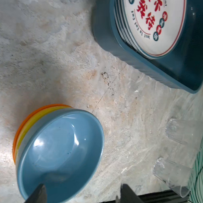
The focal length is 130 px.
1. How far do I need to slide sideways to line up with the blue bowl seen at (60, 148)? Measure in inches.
Approximately 1.2 in to the left.
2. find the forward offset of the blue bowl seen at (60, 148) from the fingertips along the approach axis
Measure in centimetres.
Estimated 9.4 cm.
